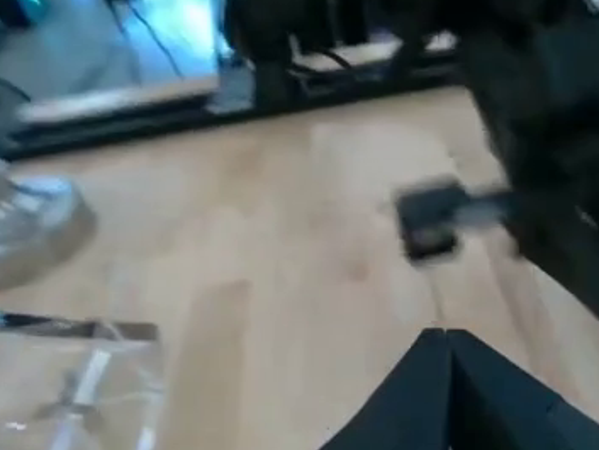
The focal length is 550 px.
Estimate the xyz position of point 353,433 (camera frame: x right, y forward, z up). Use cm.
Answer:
(0.6, 6.4, -2.5)

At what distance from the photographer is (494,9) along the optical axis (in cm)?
27.1

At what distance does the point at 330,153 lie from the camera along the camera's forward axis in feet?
1.93

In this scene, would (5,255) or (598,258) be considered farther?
(5,255)

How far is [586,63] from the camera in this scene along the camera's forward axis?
0.706ft

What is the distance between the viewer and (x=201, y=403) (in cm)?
36.8

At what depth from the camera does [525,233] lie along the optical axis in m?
0.27

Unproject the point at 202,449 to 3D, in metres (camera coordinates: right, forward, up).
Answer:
(-0.058, 0.341, -0.137)

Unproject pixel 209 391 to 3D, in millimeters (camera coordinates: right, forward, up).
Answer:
(-59, 376, -111)

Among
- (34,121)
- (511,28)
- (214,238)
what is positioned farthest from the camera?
(34,121)

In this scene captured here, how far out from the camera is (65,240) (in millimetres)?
543

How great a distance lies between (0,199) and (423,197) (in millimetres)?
422

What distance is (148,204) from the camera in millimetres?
584

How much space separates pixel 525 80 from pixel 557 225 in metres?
0.07

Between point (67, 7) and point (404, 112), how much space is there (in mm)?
4909

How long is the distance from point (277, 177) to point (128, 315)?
201mm

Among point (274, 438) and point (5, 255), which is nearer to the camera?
point (274, 438)

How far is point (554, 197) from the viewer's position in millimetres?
251

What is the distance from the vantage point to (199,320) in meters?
0.43

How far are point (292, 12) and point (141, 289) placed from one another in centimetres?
34.6

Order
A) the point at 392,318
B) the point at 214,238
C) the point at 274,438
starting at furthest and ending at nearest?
the point at 214,238 → the point at 392,318 → the point at 274,438

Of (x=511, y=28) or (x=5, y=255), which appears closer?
(x=511, y=28)

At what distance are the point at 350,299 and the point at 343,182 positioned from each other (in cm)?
16.0
